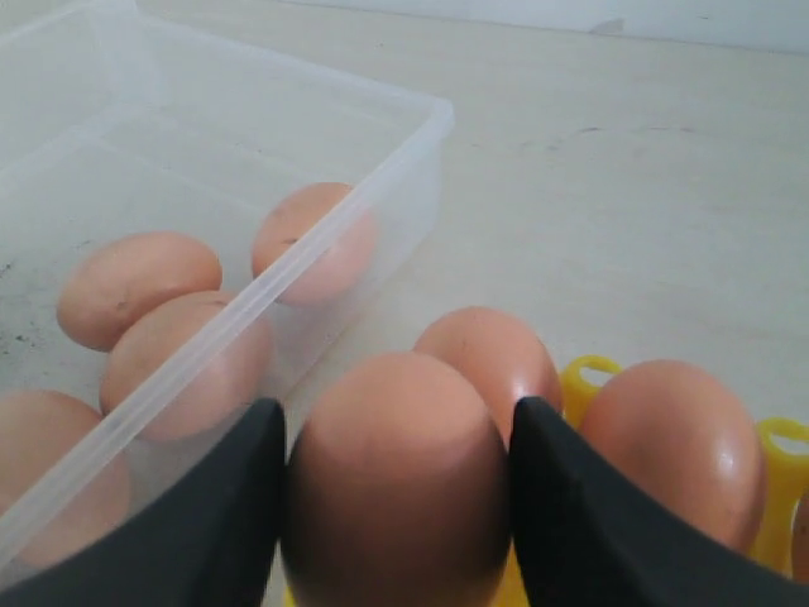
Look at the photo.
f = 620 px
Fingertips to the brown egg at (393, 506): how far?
1.2in
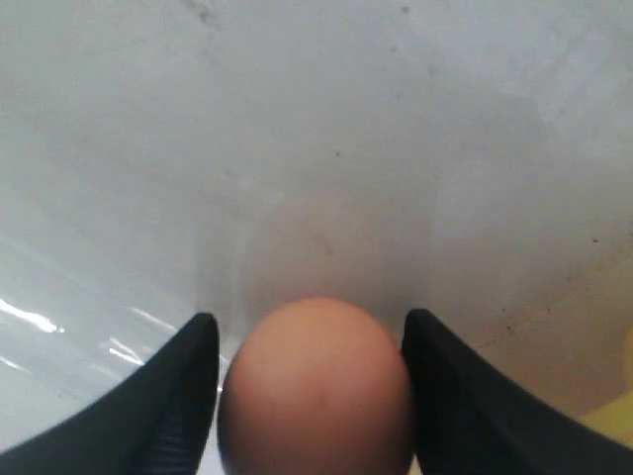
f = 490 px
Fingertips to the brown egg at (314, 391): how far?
1.0in
